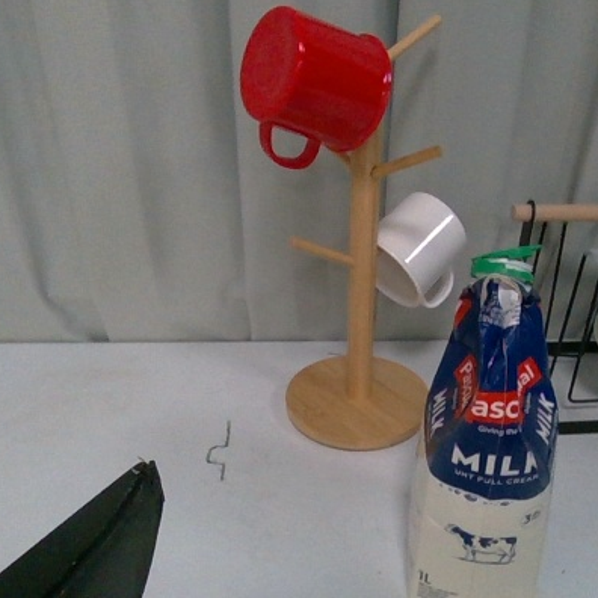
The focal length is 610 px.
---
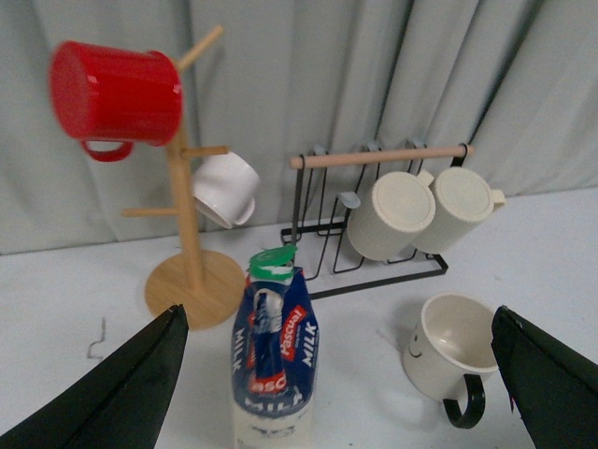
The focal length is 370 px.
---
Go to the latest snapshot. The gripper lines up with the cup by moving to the right.
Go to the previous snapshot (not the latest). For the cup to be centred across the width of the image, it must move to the left.
